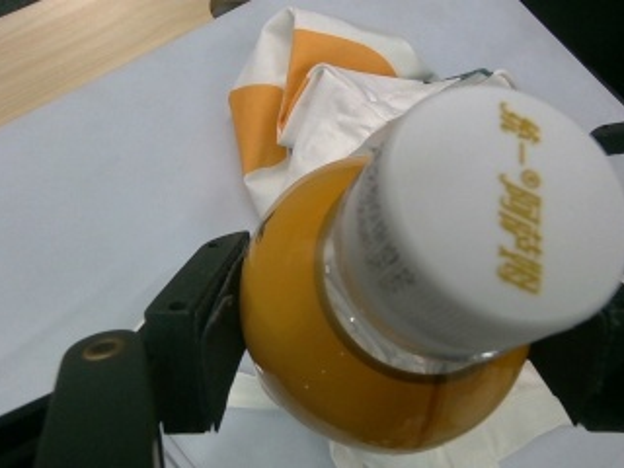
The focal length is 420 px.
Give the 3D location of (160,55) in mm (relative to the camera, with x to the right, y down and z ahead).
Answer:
(-118, -140, 339)

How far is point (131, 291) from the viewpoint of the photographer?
0.944ft

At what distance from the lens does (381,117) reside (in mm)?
239

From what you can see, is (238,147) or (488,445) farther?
(238,147)

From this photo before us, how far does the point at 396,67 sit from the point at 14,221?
277 millimetres

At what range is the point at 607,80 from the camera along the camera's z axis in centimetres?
43.5

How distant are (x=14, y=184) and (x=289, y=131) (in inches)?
7.47

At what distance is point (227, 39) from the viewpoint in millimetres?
352

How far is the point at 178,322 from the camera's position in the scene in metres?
0.069

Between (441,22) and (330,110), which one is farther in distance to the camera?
(441,22)

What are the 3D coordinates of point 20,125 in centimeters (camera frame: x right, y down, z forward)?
(-20.3, -7.6, 30.8)

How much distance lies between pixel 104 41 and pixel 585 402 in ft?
1.337

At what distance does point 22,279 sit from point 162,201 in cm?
9.8

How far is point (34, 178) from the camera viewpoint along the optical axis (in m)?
0.299

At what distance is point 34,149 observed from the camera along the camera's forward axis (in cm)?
30.4

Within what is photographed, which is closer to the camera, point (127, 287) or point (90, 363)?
point (90, 363)

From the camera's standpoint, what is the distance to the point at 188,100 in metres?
0.331
